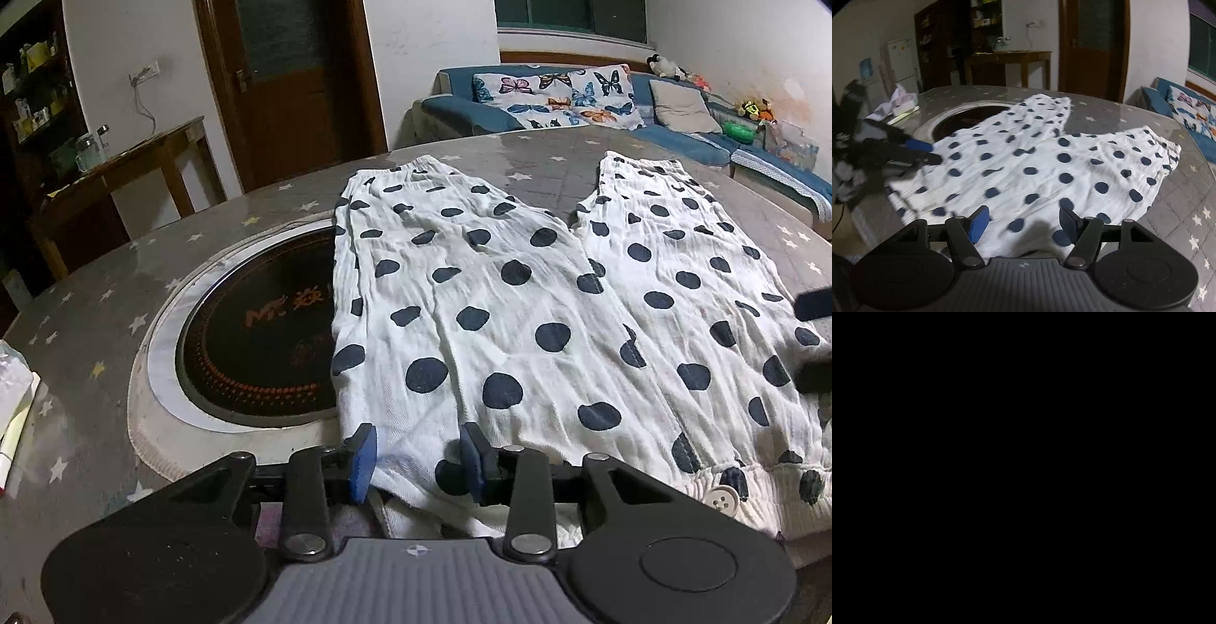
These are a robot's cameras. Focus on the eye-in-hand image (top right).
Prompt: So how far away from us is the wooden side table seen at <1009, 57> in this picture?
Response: 58.0 inches

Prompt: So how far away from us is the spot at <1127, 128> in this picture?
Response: 15.2 inches

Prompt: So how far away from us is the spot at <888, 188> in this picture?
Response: 8.9 inches

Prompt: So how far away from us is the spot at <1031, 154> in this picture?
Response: 11.2 inches

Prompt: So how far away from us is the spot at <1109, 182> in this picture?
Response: 9.1 inches

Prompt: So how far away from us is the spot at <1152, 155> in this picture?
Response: 11.2 inches

